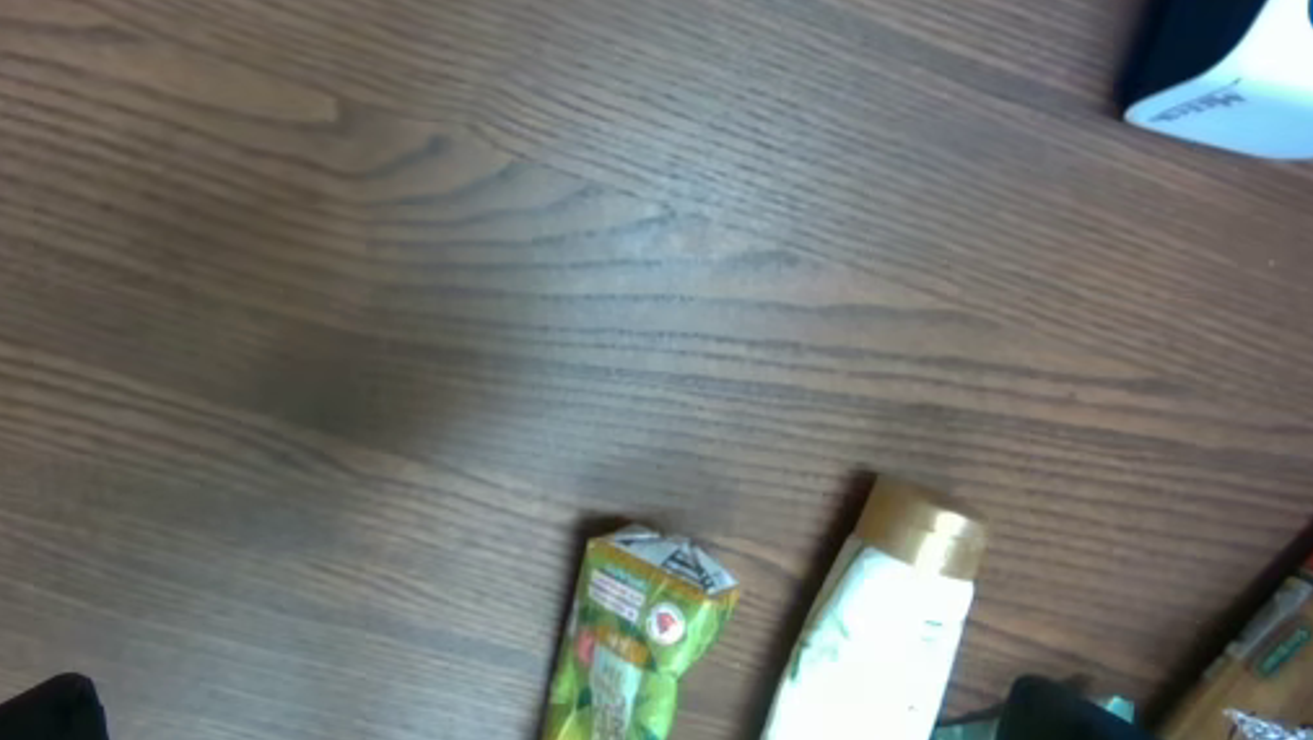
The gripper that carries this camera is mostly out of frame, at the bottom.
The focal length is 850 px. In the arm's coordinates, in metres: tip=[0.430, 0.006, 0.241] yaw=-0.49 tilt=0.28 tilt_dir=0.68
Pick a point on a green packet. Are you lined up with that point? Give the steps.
Green packet: pixel (655, 595)
Spot straight below the gripper: (463, 391)
Error right in the picture: about 0.067 m
Error up in the picture: about -0.068 m
Picture right, in the arm's axes = (cos(yaw), sin(yaw)) = (cos(-0.49), sin(-0.49)) = (0.882, -0.471)
Picture up, in the arm's axes = (-sin(yaw), cos(yaw)) = (0.471, 0.882)
Move = error right * picture right + error up * picture up = 0.067 * (0.882, -0.471) + (-0.068) * (0.471, 0.882) = (0.027, -0.092) m
New position = tip + move = (0.430, 0.006) + (0.027, -0.092) = (0.457, -0.086) m
Distance to move = sqrt(0.027^2 + (-0.092)^2) = 0.096 m
Lined up (within 0.02 m)? 0.096 >= 0.02, so no
